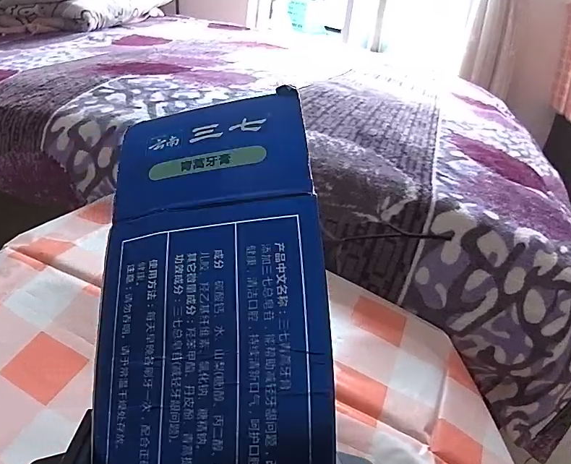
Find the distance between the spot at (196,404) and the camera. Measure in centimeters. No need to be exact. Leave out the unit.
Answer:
9
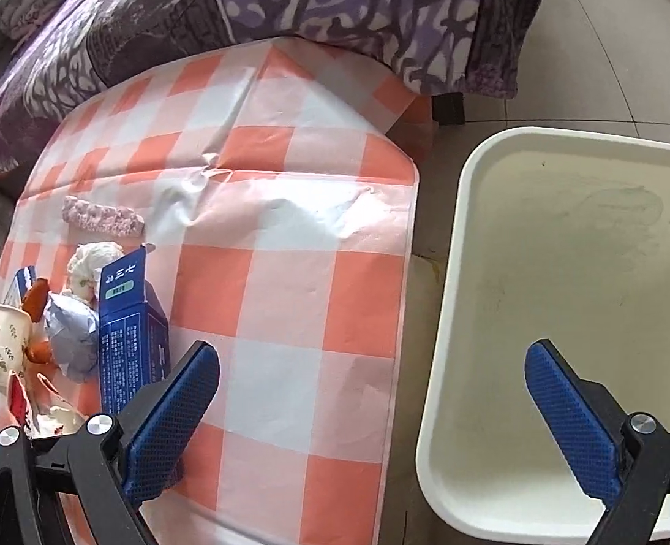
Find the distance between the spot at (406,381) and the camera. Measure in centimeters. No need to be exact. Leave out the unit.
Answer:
20
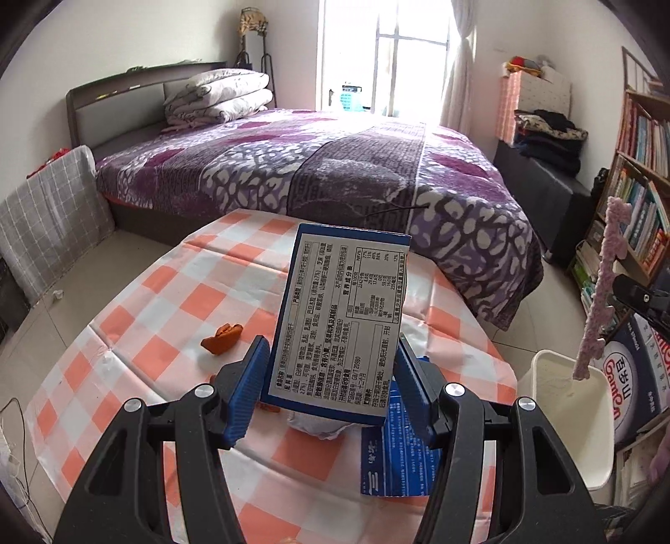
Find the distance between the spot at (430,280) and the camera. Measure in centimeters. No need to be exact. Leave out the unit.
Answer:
41
